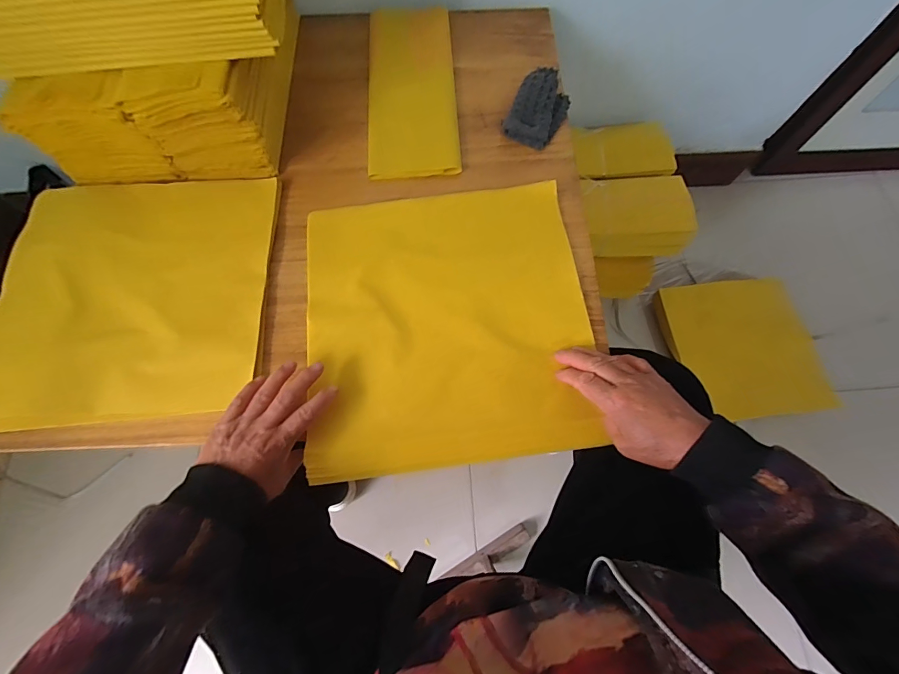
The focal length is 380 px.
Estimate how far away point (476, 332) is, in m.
0.425
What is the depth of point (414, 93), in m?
0.541
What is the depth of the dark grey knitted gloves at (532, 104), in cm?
52.4
